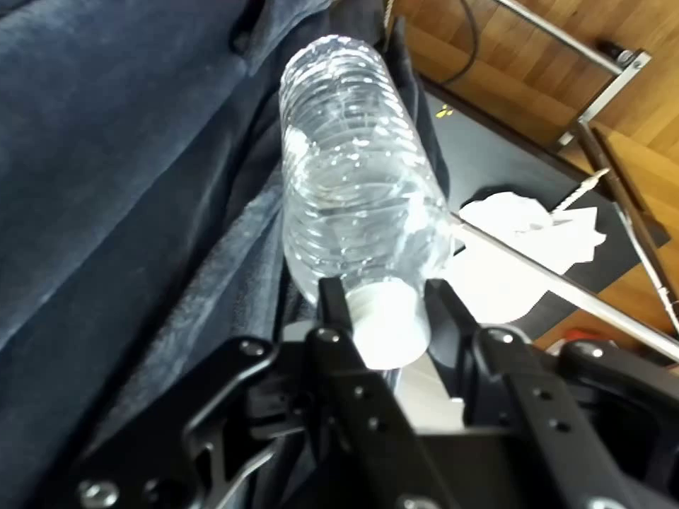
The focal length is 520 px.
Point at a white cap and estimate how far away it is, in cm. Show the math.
Position in the image: (392, 333)
Edges: (382, 282), (397, 367)
Size in the image = √((397 − 382)² + (367 − 282)²) = 86 px
Physical size ≈ 2.7 cm
Distance = focal length × physical size ÷ size in the image = 520 × 2.7 ÷ 86 = 16.3 cm
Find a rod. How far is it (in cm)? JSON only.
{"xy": [568, 41], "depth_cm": 115.6}
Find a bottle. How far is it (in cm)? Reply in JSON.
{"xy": [366, 218], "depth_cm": 17.5}
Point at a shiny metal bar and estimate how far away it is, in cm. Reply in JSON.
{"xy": [568, 290], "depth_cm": 60.9}
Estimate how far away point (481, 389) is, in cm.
11.8
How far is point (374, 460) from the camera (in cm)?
7.8
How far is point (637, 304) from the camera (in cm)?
166.9
